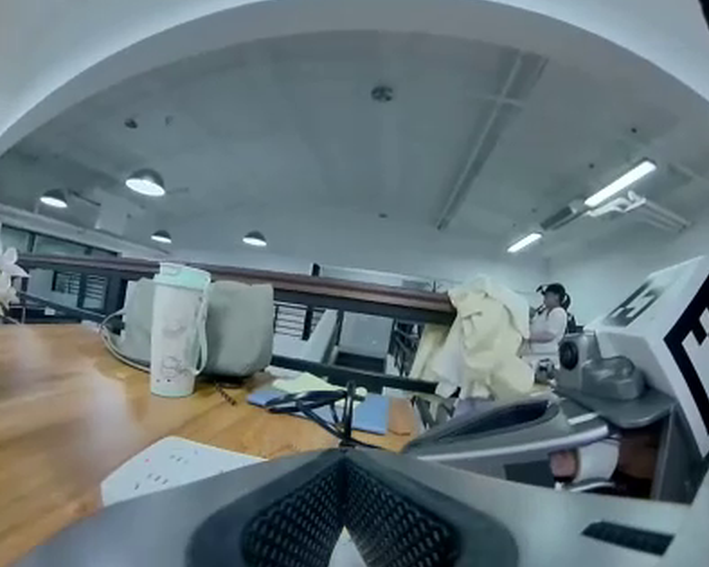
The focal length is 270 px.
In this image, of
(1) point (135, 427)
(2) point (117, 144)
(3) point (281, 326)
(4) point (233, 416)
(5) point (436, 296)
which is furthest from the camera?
(3) point (281, 326)

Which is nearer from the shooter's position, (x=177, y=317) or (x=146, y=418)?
(x=146, y=418)

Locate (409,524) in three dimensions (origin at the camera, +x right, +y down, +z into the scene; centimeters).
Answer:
(1.6, 6.5, 5.7)

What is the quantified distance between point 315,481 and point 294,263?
550.5 cm

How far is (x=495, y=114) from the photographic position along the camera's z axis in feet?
8.15

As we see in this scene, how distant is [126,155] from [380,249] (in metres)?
4.72

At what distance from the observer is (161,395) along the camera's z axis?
0.31m

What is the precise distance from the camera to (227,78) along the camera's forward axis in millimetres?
2430

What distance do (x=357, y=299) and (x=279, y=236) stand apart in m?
4.98

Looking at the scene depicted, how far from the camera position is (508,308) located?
0.54 m

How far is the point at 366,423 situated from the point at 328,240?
198.56 inches

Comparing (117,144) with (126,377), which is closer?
(126,377)

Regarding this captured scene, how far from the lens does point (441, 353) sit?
22.80 inches

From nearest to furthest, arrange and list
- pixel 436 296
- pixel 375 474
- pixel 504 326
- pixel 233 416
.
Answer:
pixel 375 474, pixel 233 416, pixel 504 326, pixel 436 296

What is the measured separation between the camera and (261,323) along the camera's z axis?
0.45m

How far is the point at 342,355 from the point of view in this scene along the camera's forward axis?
556.2cm

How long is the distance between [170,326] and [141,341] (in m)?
0.19

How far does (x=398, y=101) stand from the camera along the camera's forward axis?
2.64 meters

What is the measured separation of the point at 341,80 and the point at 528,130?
6.775 feet

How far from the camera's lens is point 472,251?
5.13 meters

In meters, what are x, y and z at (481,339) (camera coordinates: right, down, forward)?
(0.258, 0.109, 0.514)

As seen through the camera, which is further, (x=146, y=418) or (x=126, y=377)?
(x=126, y=377)

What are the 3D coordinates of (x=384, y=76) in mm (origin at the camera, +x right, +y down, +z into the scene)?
(294, -2029, 2354)
